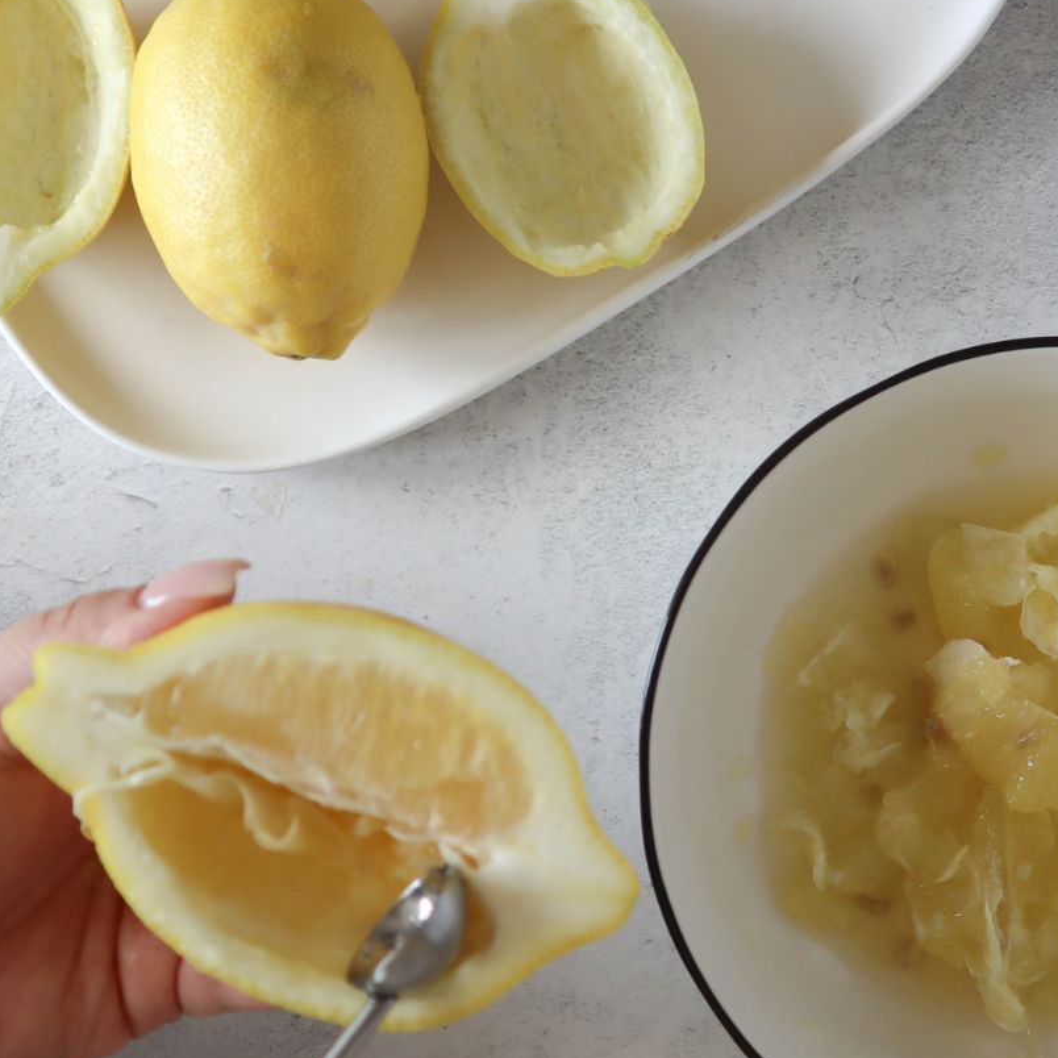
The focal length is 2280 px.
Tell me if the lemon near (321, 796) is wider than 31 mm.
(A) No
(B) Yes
(B)

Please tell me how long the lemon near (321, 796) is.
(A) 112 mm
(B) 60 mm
(A)

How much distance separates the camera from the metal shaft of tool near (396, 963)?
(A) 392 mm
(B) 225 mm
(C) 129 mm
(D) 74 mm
(A)

